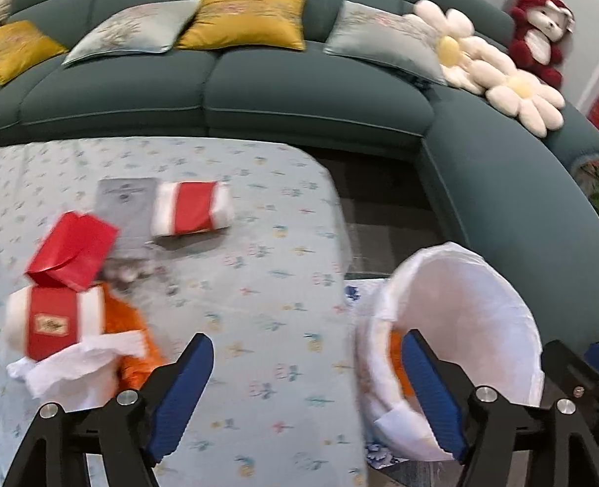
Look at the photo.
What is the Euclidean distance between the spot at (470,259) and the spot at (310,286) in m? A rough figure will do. 0.21 metres
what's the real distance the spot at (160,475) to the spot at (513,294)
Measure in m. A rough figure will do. 0.45 metres
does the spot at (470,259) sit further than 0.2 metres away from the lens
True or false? True
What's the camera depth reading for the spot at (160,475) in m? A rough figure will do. 0.18 metres
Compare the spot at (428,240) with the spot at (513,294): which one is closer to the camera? The spot at (513,294)
